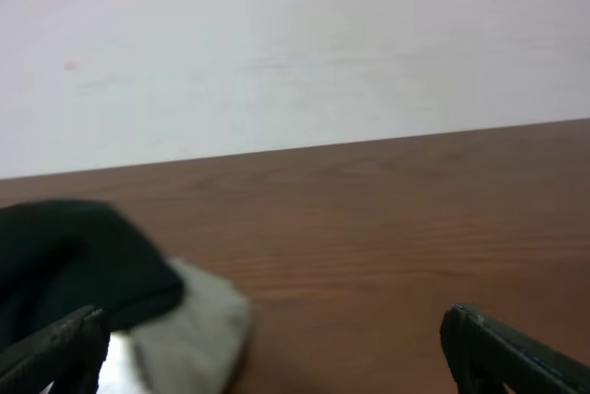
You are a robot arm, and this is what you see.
claw tip to the dark fabric at (27, 262) distance: 0.16 m.
